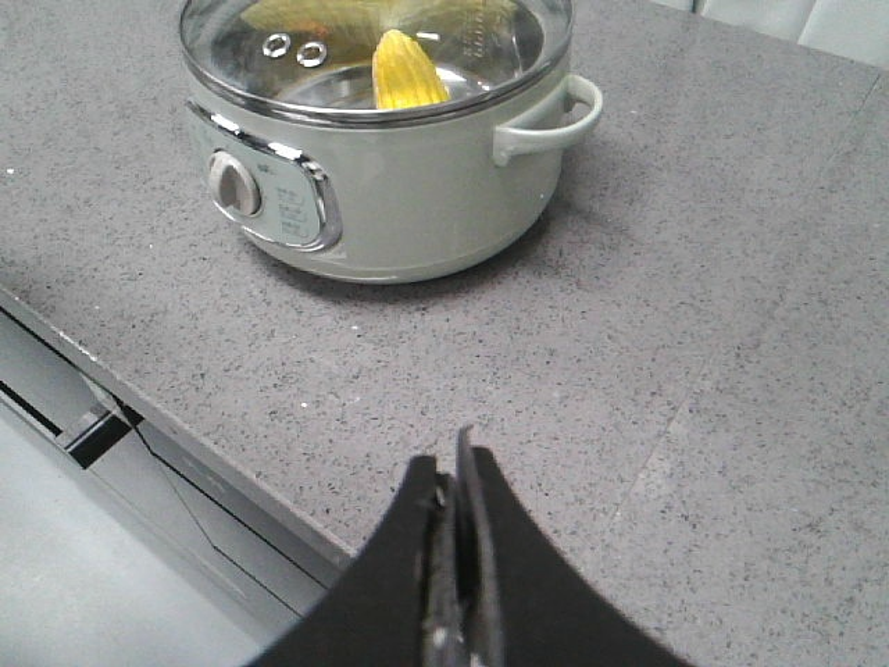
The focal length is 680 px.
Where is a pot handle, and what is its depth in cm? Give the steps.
Pixel: (514, 139)
Edges: (496, 164), (599, 89)
Apparent size = √((599 - 496)² + (164 - 89)²) = 127 px
Actual size ≈ 7.3 cm
Distance from the camera = focal length · actual size / apparent size = 680 · 7.3 / 127 = 39.1 cm
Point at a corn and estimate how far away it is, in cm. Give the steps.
Pixel: (406, 77)
Edges: (372, 73), (432, 63)
Apparent size = √((432 - 372)² + (73 - 63)²) = 61 px
Actual size ≈ 4.4 cm
Distance from the camera = focal length · actual size / apparent size = 680 · 4.4 / 61 = 49.0 cm
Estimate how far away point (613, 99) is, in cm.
60.5
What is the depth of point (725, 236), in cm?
48.8
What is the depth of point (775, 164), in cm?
54.3
